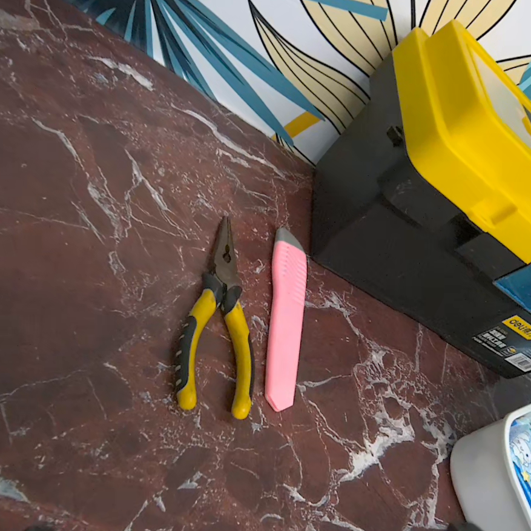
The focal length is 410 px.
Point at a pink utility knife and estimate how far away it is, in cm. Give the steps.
Location: (288, 263)
Edge pixels: (280, 410), (291, 234)
Size in pixels = sqrt((291 - 280)**2 + (410 - 234)**2) = 176 px
Real size ~ 15.3 cm
Distance from the camera = focal length * real size / size in pixels = 410 * 15.3 / 176 = 35.6 cm
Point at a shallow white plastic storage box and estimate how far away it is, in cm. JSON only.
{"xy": [490, 495], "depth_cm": 33.8}
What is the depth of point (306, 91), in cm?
44.1
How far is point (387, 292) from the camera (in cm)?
41.9
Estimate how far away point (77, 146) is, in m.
0.300
